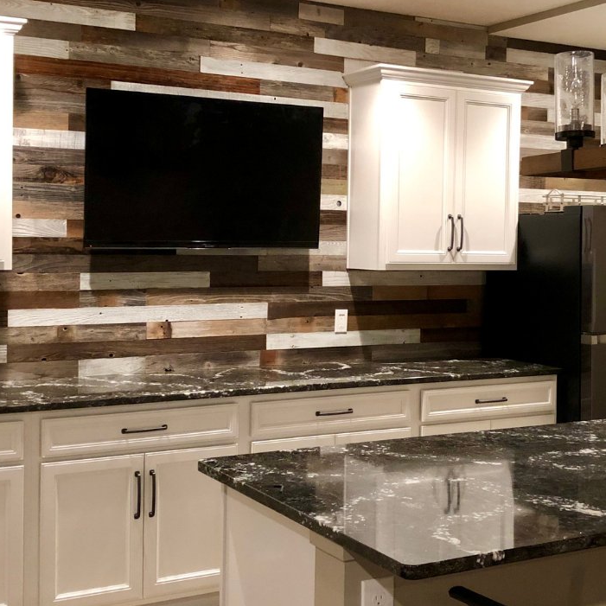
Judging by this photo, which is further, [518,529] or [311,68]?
[311,68]

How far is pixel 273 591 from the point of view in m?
2.15

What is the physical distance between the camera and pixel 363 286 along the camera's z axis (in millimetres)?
4761

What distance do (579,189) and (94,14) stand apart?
9.58 feet

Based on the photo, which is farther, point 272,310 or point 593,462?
point 272,310

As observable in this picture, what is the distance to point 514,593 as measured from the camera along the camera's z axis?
2113 millimetres

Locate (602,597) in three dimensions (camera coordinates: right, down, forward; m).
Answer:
(0.71, 0.69, 2.25)

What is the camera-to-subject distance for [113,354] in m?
4.15

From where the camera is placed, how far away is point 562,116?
2.21 m

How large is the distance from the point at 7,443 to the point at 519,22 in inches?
128

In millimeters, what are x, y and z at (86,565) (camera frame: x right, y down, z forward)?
(-799, 971, 3556)

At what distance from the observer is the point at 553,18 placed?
15.3ft

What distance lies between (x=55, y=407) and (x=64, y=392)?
0.18 meters

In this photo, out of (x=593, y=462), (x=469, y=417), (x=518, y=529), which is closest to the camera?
(x=518, y=529)

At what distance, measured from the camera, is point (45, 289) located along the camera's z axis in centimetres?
401

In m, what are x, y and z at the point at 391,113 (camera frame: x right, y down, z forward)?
(0.41, -0.88, 4.37)

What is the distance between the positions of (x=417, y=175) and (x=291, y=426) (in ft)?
4.45

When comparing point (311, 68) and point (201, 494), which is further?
point (311, 68)

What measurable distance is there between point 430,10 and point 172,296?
6.39ft

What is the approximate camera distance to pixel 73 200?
13.2 feet

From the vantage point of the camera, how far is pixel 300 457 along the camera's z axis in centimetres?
248

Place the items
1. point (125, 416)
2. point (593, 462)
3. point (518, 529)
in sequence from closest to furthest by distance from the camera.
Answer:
point (518, 529)
point (593, 462)
point (125, 416)

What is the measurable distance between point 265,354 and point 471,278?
1.29 m
